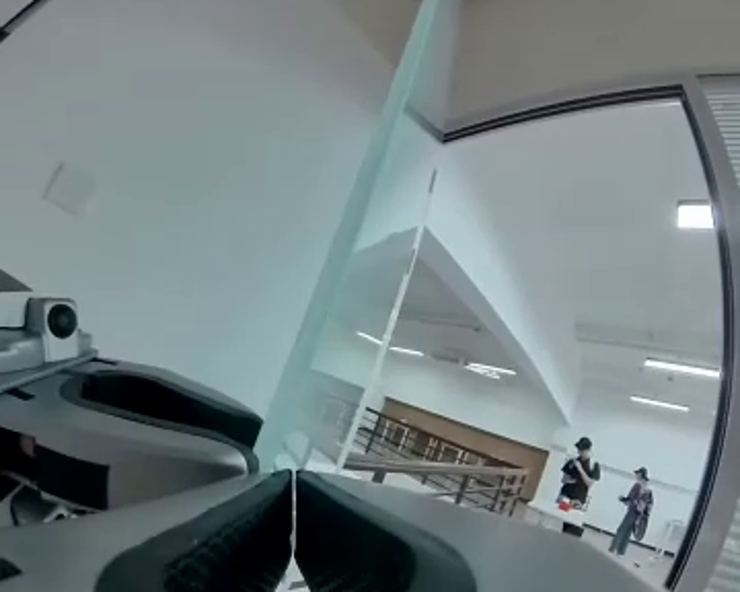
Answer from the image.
estimated 3D distance, the point at (319, 502) to the point at (358, 516) - 1.9 cm.
camera proximity the point at (99, 533) vs the point at (323, 504) - The point at (99, 533).
the point at (223, 558) z distance from camera - 5.8 cm.
the point at (188, 533) camera depth - 5.4 cm.
the point at (334, 510) observed depth - 8.0 cm.
depth to the point at (319, 502) - 8.5 cm.
dist the point at (99, 533) to the point at (223, 558) - 3.2 cm.
